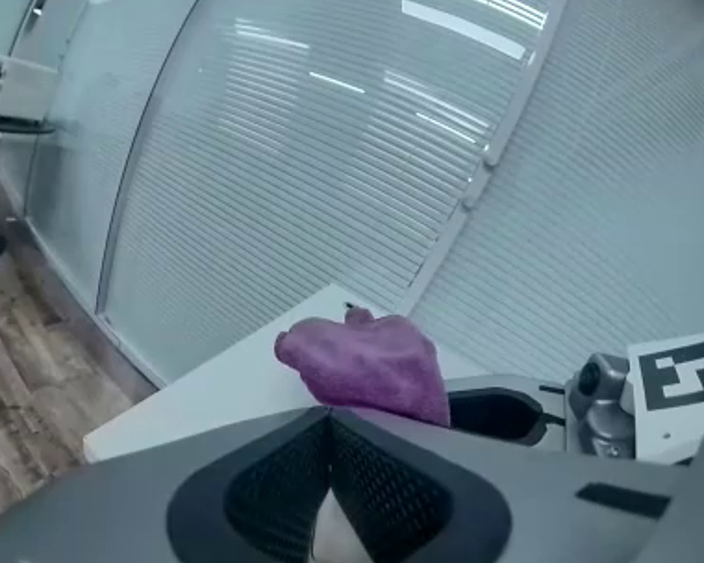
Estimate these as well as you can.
Prompt: 330 mm — is pixel (532, 75) closer than that to the camera? Return a boolean.
Response: False

Prompt: Range to pixel (117, 350)? Tell me briefly.
Response: The depth is 985 mm.

Prompt: Is it more than 1000 mm from the camera to pixel (299, 191)? Return a boolean.
Response: False

Prompt: Length of the straight line joining pixel (299, 191) and pixel (527, 217)? Tell me briefly.
Response: Around 563 mm.

Prompt: Depth comparison between pixel (149, 341) and pixel (352, 226): which is farther? Tell me briefly.
Response: I think pixel (149, 341).

